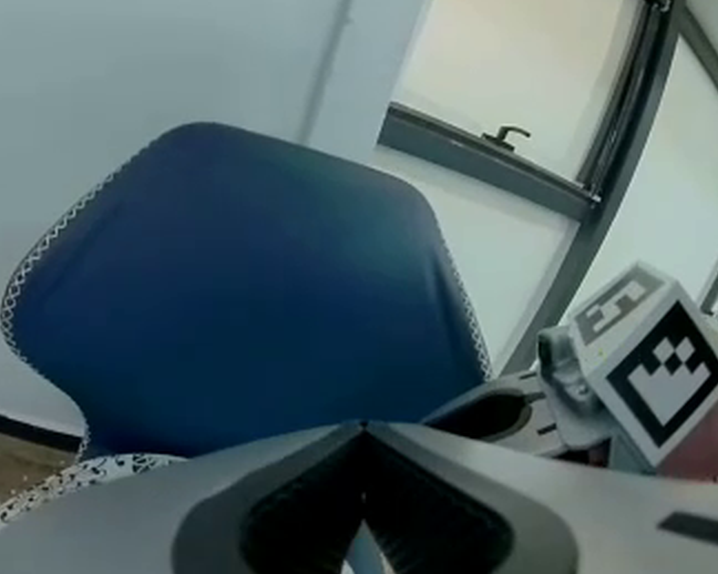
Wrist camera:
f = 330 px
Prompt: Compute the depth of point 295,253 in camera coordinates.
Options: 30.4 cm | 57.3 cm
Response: 30.4 cm

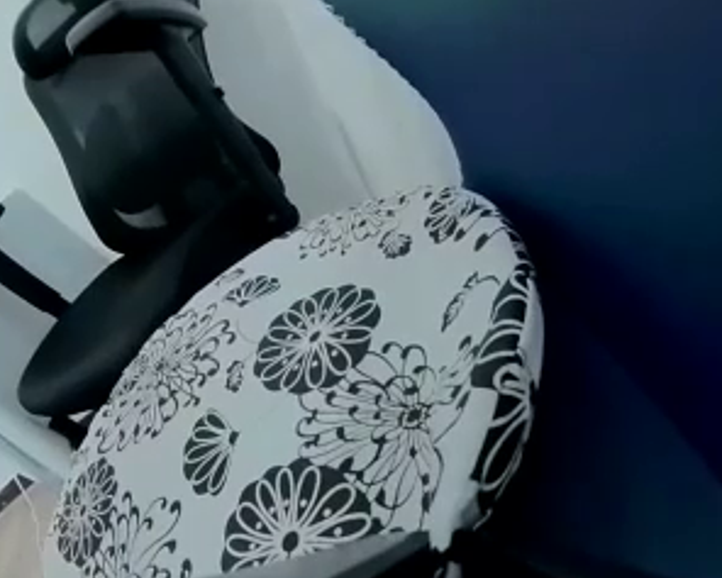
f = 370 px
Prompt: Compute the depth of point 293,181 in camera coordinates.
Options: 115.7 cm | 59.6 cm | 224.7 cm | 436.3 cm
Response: 115.7 cm

